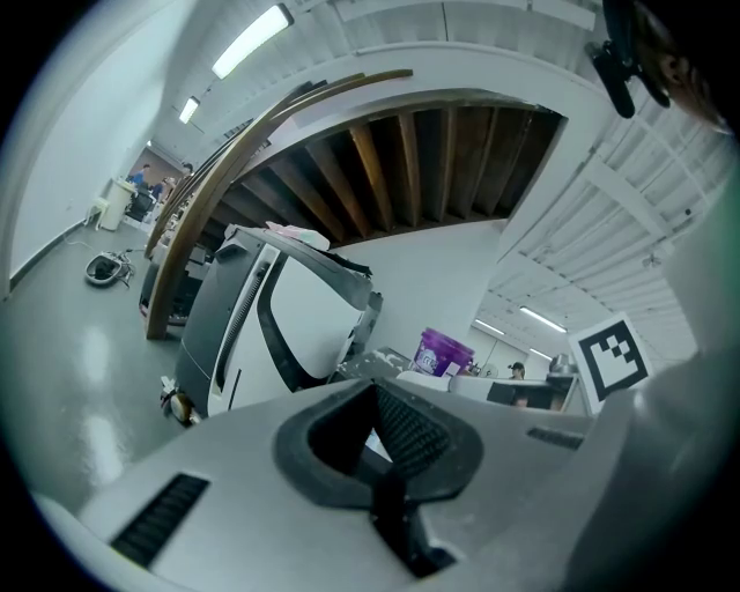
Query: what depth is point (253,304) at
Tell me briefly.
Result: Estimated at 51.0 cm.
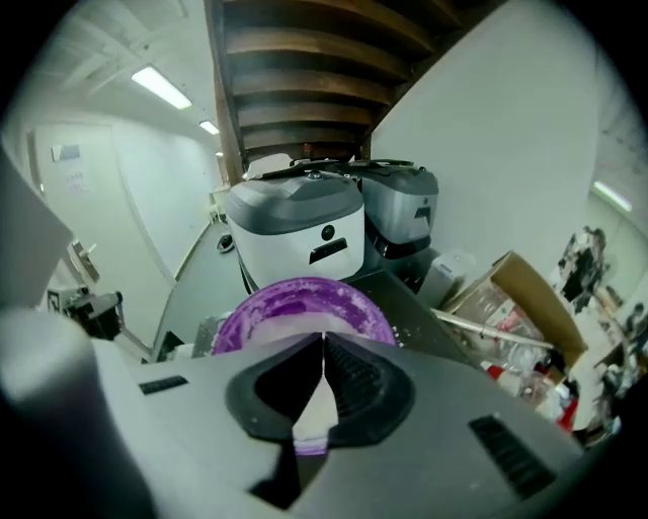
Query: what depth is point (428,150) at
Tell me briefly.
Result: Estimated at 82.5 cm.
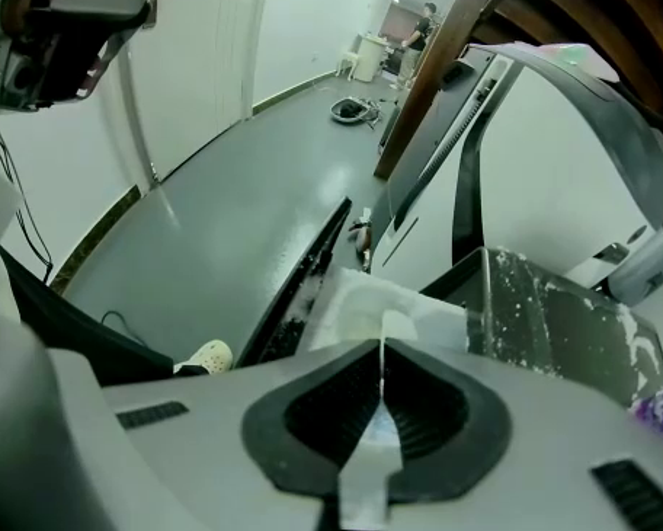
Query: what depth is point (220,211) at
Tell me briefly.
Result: Estimated at 118.6 cm.
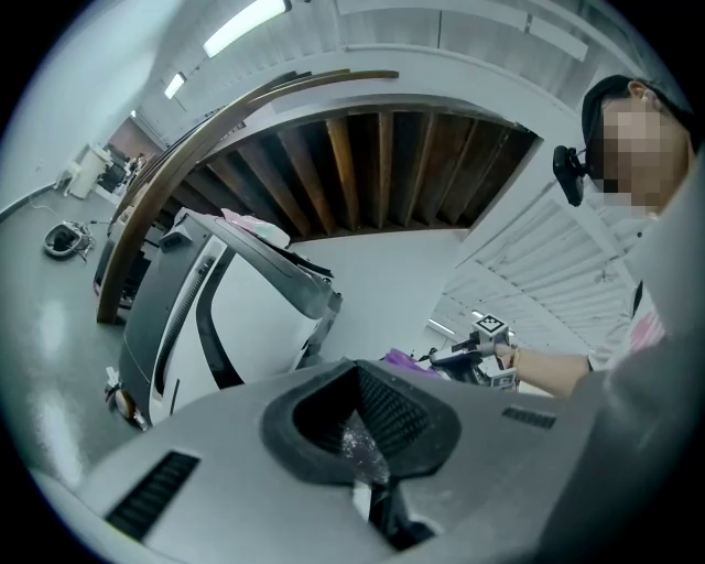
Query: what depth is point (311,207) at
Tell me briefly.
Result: Estimated at 145.7 cm.
